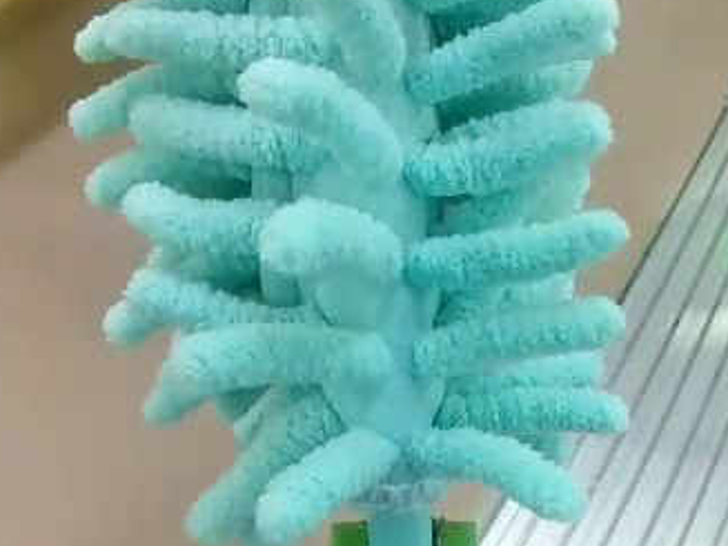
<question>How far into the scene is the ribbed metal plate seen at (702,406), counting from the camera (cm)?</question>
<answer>69.7 centimeters</answer>
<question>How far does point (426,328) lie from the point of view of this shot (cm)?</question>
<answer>11.6 centimeters</answer>
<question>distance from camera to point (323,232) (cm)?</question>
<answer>9.9 centimeters</answer>
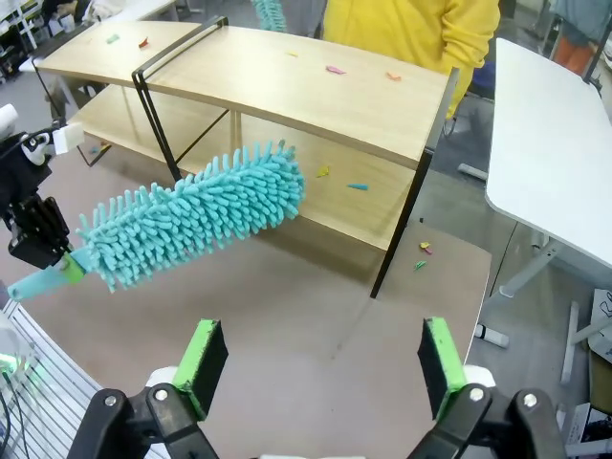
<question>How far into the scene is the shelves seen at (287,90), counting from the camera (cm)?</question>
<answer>41.6 centimeters</answer>
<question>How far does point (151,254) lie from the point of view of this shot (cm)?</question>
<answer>36.5 centimeters</answer>
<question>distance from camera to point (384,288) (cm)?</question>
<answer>62.8 centimeters</answer>
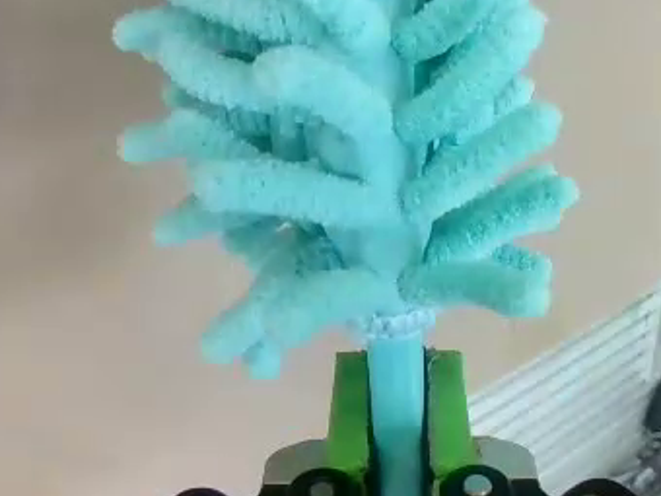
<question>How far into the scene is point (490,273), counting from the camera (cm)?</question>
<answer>11.3 centimeters</answer>
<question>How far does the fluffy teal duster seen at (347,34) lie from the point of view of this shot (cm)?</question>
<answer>9.8 centimeters</answer>
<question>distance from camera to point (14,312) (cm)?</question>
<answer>24.0 centimeters</answer>
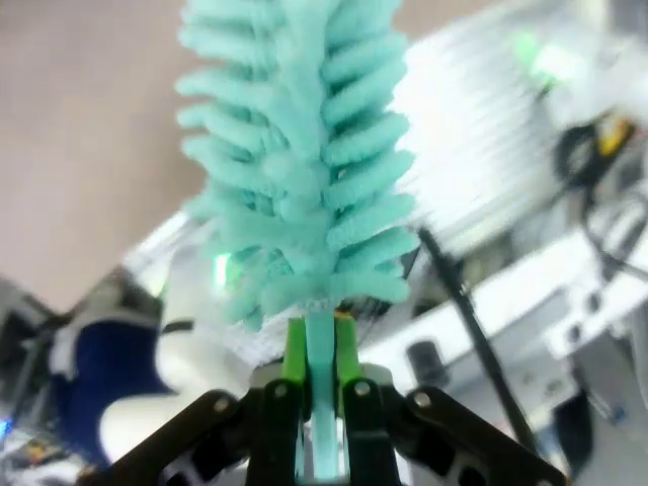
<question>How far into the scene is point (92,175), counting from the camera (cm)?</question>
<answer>39.8 centimeters</answer>
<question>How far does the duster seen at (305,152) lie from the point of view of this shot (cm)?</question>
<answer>9.9 centimeters</answer>
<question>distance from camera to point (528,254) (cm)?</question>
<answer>71.6 centimeters</answer>
